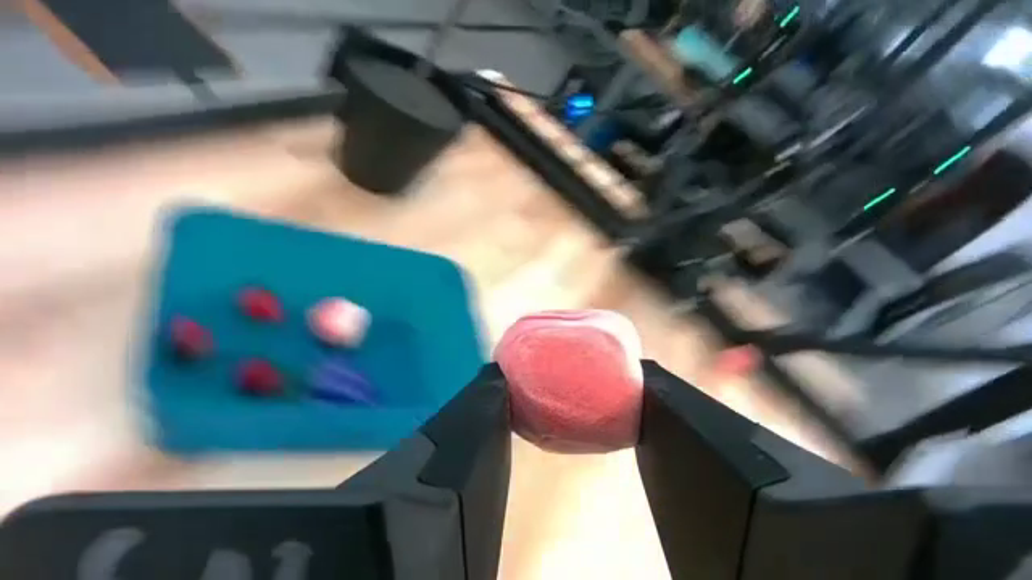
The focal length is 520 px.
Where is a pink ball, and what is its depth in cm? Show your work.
Location: (568, 353)
Endpoints: (569, 311), (569, 451)
Size in pixels = 451 - 311 = 140 px
True size ≈ 2.7 cm
Distance from the camera = focal length * true size / size in pixels = 520 * 2.7 / 140 = 10.0 cm
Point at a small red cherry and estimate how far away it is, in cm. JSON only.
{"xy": [260, 303], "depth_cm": 33.3}
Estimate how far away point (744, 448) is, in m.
0.068
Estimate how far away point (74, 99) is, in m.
0.360
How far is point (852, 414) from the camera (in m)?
0.748
